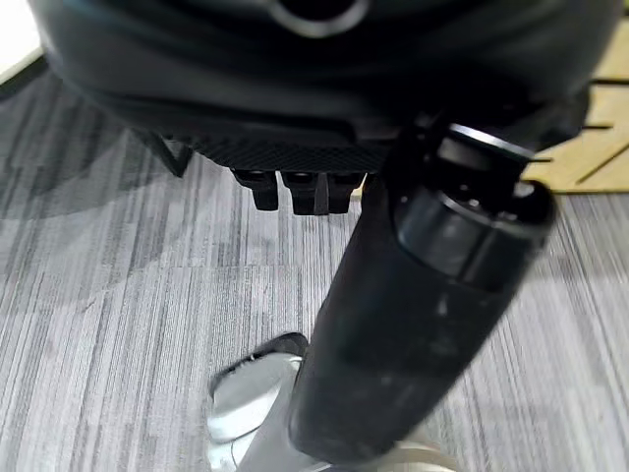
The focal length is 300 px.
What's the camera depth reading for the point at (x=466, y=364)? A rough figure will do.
roughly 6 cm
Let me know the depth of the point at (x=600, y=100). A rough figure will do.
roughly 44 cm
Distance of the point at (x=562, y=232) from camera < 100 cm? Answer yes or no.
yes
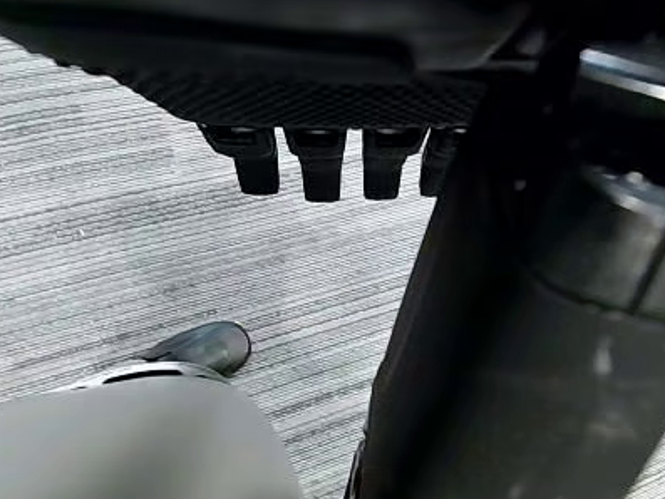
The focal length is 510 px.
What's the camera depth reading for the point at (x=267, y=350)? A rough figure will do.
roughly 61 cm
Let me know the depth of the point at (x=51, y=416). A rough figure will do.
roughly 9 cm
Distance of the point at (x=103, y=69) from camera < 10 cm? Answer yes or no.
yes
